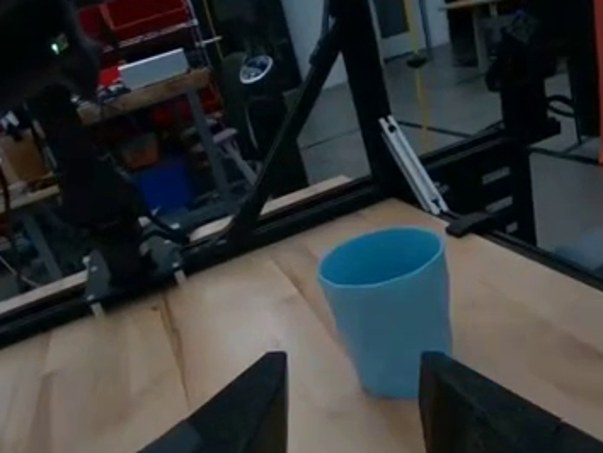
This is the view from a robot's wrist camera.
the blue mug at x=389, y=263 depth from viewpoint - 0.415 meters
the blue mug at x=389, y=263 real width - 0.076 meters
the blue mug at x=389, y=263 max extent - 0.122 meters
